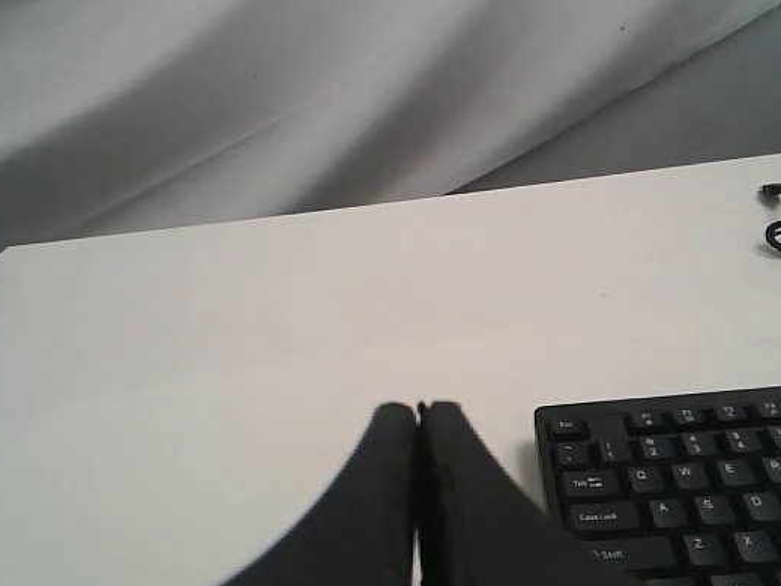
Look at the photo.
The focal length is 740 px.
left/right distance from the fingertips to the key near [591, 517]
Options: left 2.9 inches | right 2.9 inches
right 2.9 inches
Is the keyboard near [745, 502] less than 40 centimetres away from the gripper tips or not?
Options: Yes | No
Yes
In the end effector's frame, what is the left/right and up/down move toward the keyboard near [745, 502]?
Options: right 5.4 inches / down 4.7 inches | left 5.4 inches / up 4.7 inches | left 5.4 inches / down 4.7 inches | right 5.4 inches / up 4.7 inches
right 5.4 inches / down 4.7 inches
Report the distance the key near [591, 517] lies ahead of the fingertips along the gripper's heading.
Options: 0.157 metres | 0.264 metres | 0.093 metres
0.157 metres
